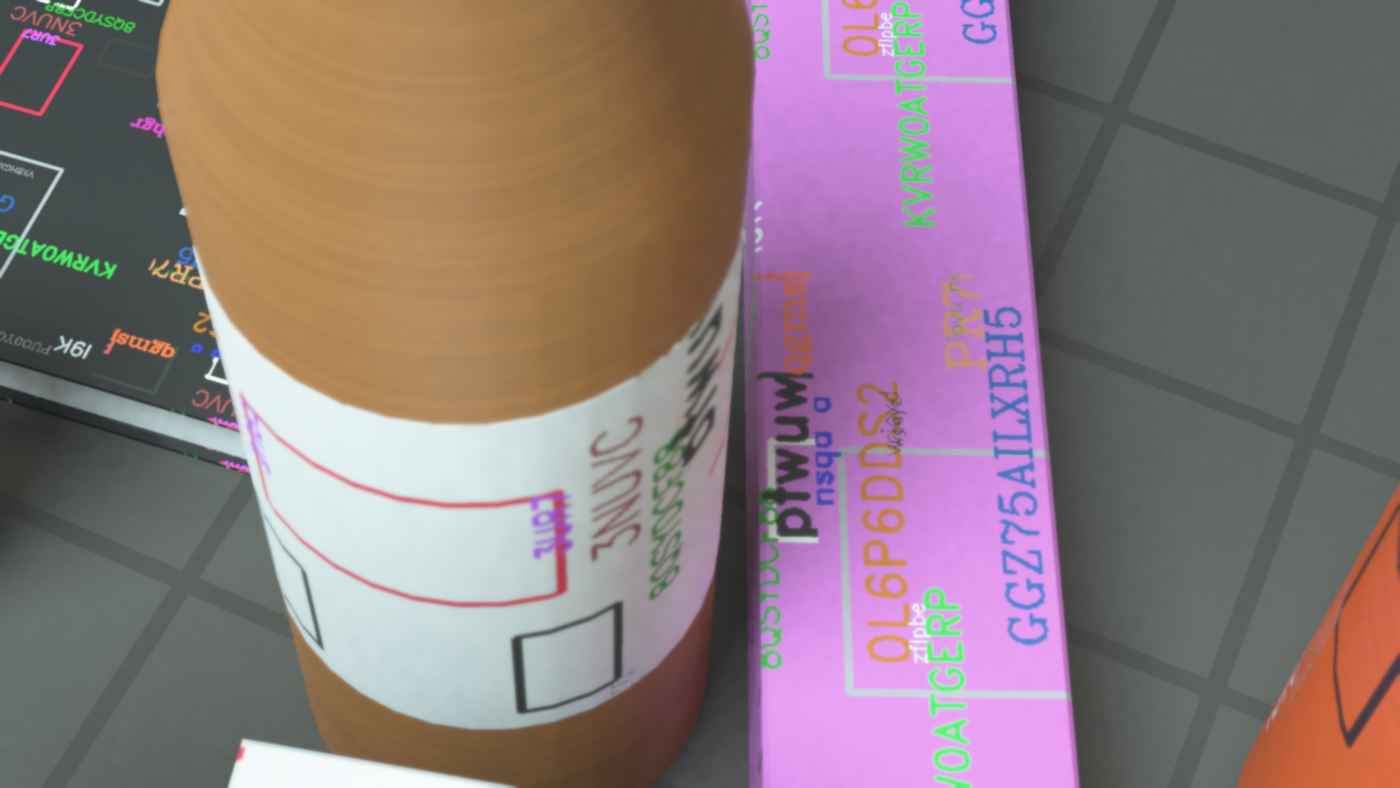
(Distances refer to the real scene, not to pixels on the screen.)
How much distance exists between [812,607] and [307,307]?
11.3cm

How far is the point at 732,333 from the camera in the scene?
0.270 metres

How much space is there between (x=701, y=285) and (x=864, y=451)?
0.096 metres

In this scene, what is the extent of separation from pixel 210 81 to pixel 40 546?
6.34 inches

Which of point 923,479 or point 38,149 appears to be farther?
point 38,149

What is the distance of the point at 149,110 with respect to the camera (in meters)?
0.391

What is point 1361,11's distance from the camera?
429 millimetres

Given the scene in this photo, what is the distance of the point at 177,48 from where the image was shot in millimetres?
227

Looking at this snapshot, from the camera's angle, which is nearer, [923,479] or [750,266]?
[923,479]

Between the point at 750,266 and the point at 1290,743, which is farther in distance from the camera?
the point at 750,266

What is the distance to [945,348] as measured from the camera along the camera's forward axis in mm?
346

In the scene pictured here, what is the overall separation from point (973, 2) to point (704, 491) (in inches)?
5.02

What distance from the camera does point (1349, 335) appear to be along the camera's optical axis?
0.392m

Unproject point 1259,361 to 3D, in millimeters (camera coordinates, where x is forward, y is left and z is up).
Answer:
(388, -91, 5)

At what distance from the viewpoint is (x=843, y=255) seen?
35.4 cm

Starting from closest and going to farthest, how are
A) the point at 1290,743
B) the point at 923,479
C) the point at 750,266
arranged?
the point at 1290,743 < the point at 923,479 < the point at 750,266

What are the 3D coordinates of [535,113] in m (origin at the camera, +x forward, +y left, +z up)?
(0.213, 0.015, 0.025)

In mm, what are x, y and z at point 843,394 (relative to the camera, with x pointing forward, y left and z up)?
(341, -21, 0)

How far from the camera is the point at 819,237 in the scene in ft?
1.168

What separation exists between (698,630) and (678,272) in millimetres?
96

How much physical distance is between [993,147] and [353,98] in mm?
173

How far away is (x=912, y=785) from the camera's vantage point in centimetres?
31.0

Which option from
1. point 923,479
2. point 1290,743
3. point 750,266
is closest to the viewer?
point 1290,743
